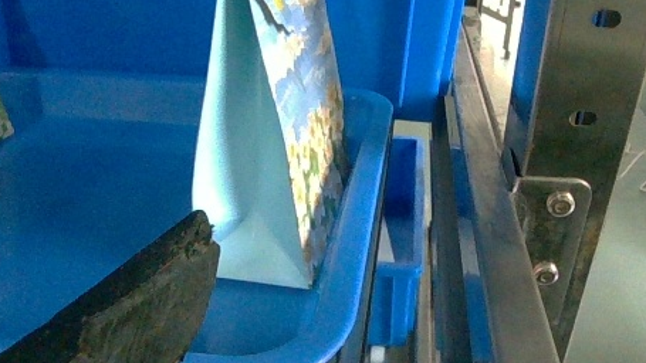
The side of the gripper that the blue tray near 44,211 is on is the left.
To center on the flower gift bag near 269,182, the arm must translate left.
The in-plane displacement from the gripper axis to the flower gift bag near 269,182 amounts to 2.6 inches left and 3.0 inches down.
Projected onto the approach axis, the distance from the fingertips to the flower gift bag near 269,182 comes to 4.4 inches.
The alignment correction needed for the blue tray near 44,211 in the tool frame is 7.7 inches left and 5.0 inches down.
